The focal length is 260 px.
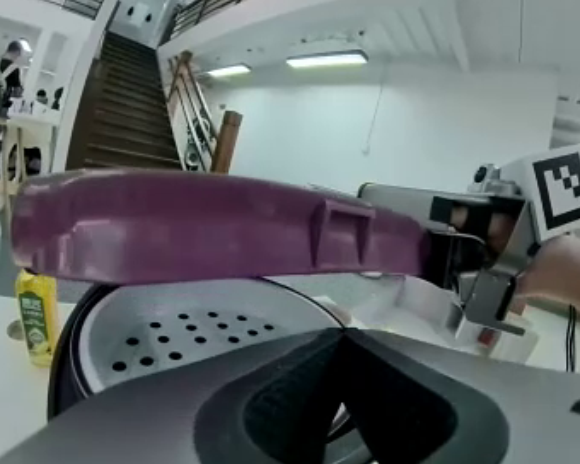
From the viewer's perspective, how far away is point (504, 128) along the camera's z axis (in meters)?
1.864

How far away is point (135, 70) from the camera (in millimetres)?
3765

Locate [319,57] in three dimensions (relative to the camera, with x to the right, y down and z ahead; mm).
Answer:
(285, -2007, 2553)

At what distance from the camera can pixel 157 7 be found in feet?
17.733

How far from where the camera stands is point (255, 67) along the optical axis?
13.897 feet

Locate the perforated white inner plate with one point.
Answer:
(176, 338)

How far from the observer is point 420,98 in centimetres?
240.4

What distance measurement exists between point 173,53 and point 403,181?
14.983 ft

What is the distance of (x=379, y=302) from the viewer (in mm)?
2106

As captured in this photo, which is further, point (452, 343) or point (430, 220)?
point (452, 343)

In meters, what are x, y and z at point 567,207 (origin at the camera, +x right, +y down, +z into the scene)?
(0.200, -0.013, 0.123)

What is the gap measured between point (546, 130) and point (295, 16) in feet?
9.061

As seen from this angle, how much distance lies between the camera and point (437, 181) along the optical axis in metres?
2.366

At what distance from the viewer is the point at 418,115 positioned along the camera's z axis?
2439mm

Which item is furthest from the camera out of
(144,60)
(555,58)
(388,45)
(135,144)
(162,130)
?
(144,60)

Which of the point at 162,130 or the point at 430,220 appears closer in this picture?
the point at 430,220

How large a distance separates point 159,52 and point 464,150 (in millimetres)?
5941

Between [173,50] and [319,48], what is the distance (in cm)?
290.7
